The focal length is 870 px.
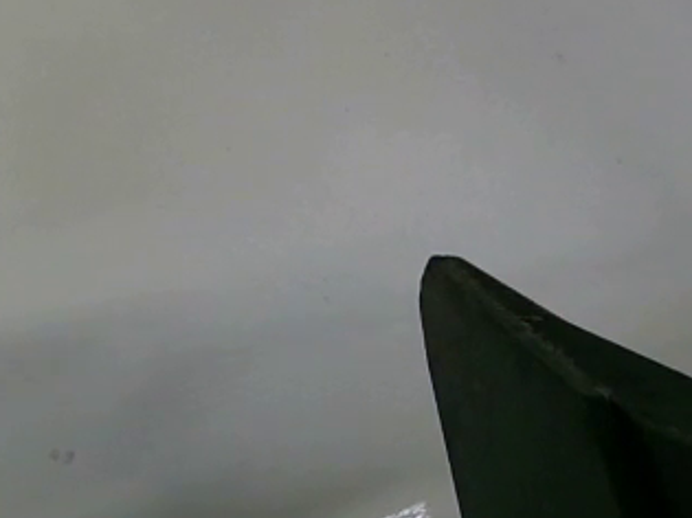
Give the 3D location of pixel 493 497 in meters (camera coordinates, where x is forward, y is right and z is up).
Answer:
(0.119, 0.018, -0.030)

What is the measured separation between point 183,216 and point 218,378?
0.066 metres

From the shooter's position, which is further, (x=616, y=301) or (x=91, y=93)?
(x=616, y=301)

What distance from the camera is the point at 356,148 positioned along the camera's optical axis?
1.259 ft

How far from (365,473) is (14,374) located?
15.1cm

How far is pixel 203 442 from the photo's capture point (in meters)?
0.338

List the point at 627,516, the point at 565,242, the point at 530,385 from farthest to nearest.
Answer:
the point at 565,242
the point at 530,385
the point at 627,516

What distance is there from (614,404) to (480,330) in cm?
3.6

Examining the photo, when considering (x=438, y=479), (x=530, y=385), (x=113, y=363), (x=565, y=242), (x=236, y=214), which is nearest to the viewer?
(x=530, y=385)

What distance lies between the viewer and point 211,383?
0.341m

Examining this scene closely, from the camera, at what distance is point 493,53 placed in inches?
16.83

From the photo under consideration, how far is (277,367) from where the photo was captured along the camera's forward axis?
356mm

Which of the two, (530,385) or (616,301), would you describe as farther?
(616,301)

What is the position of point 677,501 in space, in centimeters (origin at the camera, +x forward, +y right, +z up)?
(7.3, 2.5, -1.9)

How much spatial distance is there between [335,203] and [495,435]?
0.264 metres

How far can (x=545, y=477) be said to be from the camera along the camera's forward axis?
0.329 ft

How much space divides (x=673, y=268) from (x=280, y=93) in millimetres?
233

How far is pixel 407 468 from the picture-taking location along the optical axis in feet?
1.255

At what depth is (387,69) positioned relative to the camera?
0.396m

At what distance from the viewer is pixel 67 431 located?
31.1 centimetres

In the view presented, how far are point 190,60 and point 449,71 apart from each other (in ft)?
0.428

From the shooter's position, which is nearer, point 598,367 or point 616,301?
point 598,367

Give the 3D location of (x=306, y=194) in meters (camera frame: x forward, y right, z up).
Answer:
(0.369, -0.017, 0.028)
